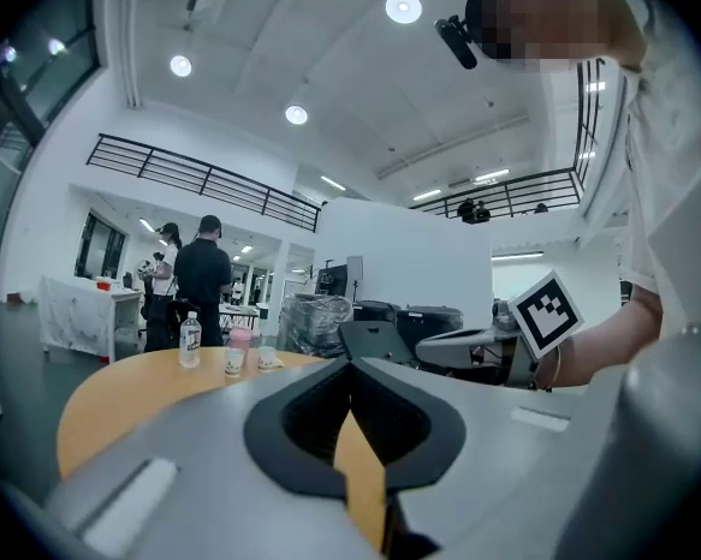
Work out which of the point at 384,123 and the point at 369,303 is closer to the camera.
The point at 369,303

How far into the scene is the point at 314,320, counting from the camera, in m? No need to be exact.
Around 1.5 metres

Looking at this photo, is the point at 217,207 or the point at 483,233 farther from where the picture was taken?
The point at 217,207

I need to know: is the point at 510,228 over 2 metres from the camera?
Yep

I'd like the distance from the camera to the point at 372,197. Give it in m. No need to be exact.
Around 6.6 metres

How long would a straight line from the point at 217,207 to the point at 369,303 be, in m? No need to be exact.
Around 3.8 metres

